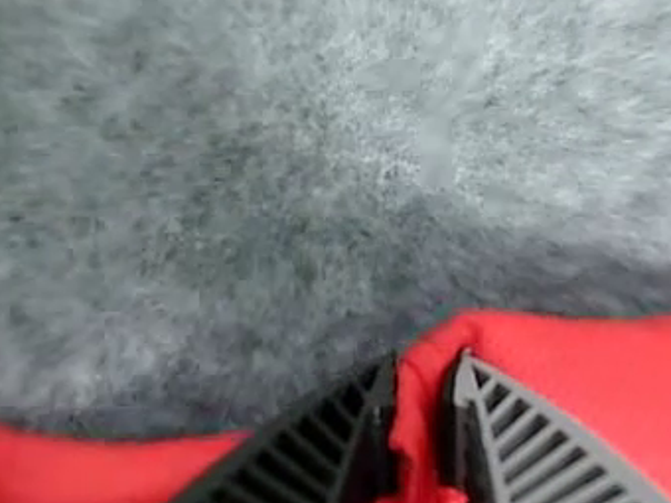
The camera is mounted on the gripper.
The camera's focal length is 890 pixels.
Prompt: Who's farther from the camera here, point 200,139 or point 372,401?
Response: I'd go with point 200,139.

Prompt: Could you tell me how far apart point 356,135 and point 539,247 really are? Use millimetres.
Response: Around 36 millimeters.

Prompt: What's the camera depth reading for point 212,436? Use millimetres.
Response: It's roughly 153 millimeters from the lens.

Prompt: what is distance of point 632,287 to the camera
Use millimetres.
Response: Roughly 142 millimeters.

